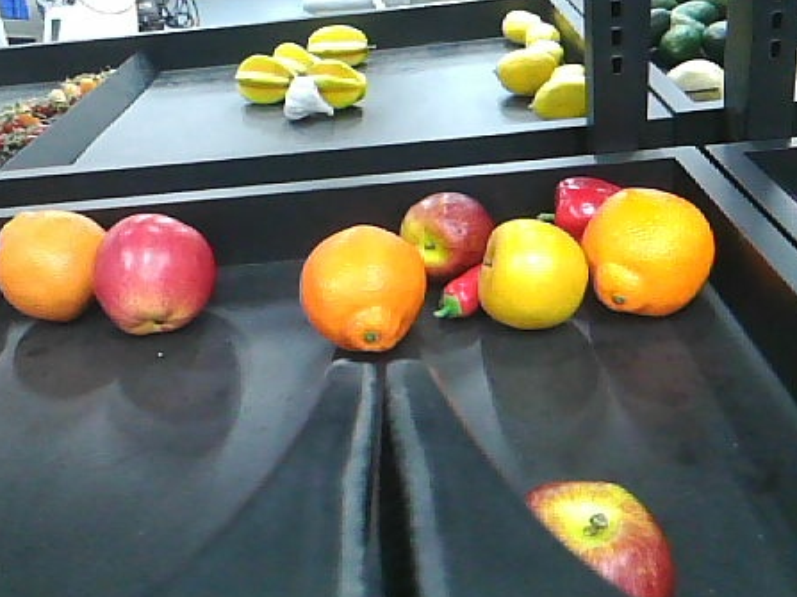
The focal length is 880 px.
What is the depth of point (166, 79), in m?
1.548
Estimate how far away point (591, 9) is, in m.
0.776
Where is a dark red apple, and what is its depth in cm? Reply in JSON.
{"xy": [605, 539], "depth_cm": 37.3}
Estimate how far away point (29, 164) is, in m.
1.083
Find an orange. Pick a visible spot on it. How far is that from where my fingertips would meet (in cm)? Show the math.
Where the fingertips would meet: pixel (393, 429), depth: about 12.0 cm
Orange: pixel (361, 286), depth: about 63.8 cm
Forward = object depth - fingertip depth = 63.8 - 12.0 = 51.8 cm
Right of the fingertips: about -2.3 cm
Down from the fingertips: about 2.6 cm
Distance = sqrt(forward^2 + right^2 + down^2) = sqrt(51.8^2 + (-2.3)^2 + 2.6^2) = 51.9 cm
